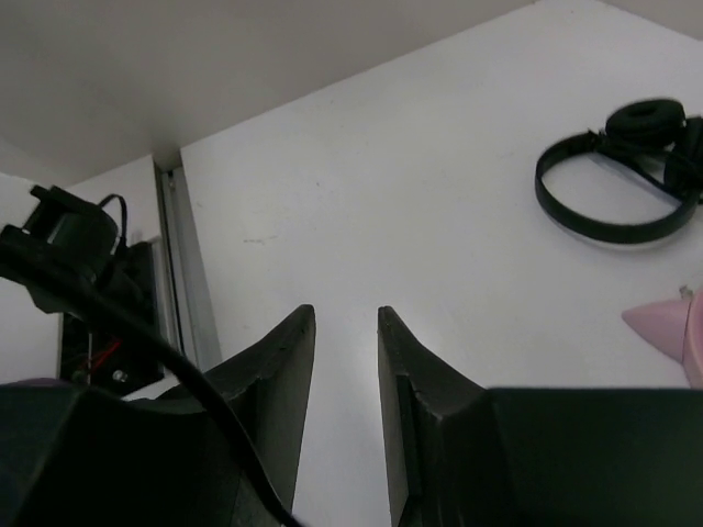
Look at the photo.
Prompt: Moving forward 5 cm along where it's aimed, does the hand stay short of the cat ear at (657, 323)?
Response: yes

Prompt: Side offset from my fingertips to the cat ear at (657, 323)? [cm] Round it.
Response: 23 cm right

